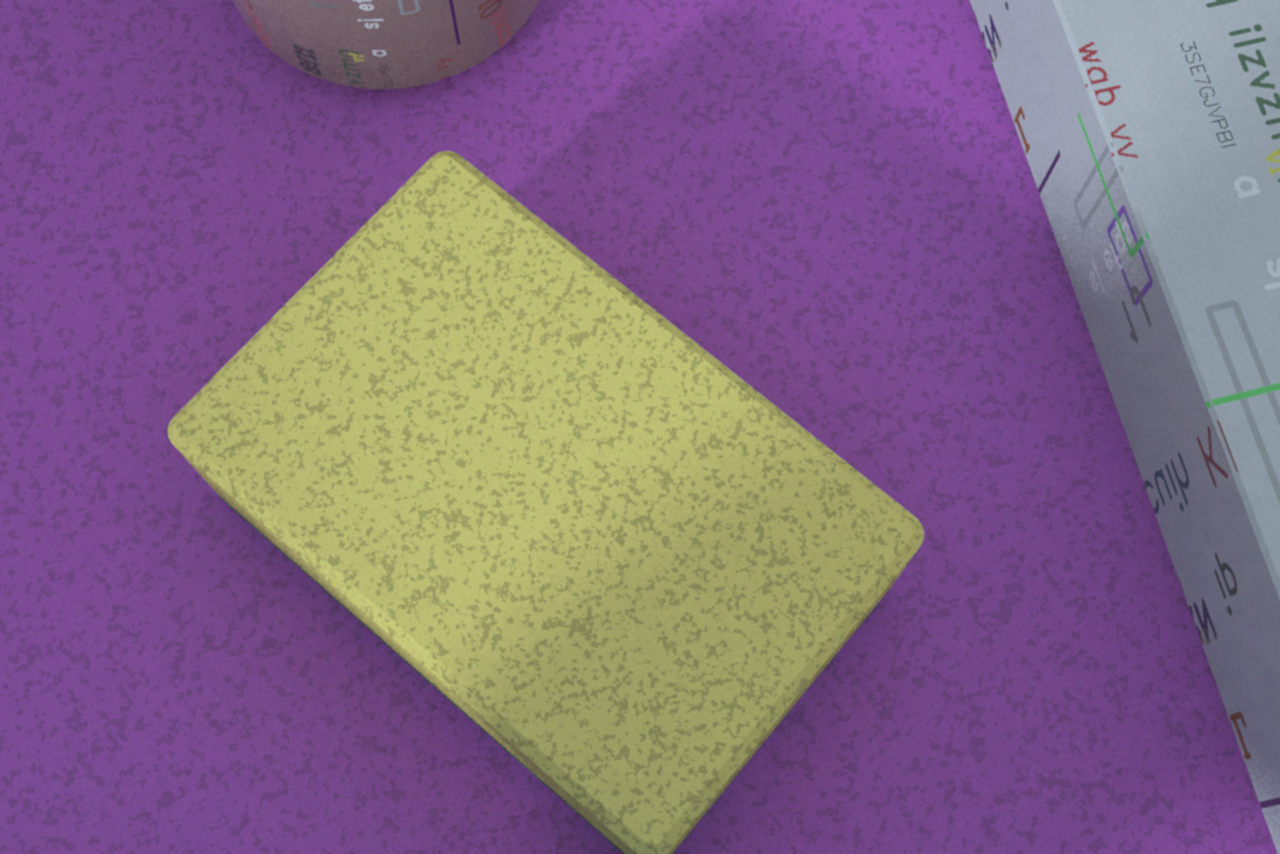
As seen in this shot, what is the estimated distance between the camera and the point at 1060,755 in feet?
0.971

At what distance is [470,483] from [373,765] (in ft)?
0.198

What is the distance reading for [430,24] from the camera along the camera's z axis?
31.1cm

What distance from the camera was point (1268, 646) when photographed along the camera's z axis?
27.4 cm

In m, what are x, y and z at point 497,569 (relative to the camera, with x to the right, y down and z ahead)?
(-0.023, 0.023, 0.266)

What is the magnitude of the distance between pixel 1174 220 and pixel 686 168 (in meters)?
0.097

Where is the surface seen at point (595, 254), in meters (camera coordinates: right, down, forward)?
(-0.009, -0.034, 0.325)

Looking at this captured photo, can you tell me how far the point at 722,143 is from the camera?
0.333 meters

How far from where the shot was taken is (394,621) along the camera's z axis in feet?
0.863

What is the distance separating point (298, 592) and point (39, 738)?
5.2 centimetres

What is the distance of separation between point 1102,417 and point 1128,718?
5.7 cm

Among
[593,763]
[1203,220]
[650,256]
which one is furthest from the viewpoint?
[650,256]

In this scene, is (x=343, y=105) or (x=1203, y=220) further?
(x=343, y=105)

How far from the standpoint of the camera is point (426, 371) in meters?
0.276

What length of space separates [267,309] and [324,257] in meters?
0.015

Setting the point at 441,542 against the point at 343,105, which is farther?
the point at 343,105

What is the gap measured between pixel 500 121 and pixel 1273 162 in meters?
0.148

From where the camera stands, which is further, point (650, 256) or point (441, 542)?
point (650, 256)

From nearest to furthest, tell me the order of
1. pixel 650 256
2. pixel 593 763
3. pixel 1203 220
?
1. pixel 593 763
2. pixel 1203 220
3. pixel 650 256

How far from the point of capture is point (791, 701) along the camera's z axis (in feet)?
0.858

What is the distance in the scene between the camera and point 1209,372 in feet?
0.906

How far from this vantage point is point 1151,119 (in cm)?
29.1

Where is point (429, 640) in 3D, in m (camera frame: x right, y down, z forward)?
(-0.034, 0.034, 0.262)
